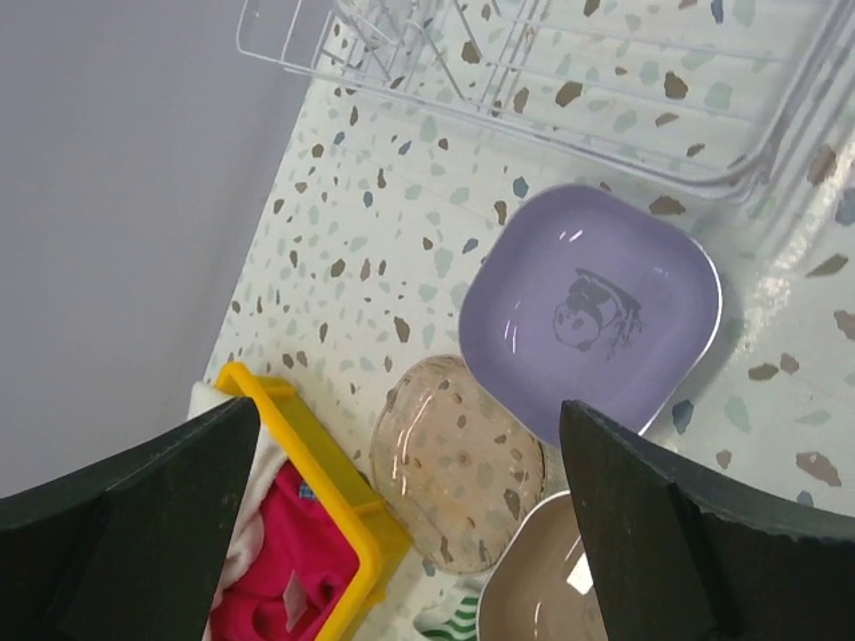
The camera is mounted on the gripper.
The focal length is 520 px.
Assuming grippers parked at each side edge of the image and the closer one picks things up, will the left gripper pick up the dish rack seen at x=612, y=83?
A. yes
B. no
B
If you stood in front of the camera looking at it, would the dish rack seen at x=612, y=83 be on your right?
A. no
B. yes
A
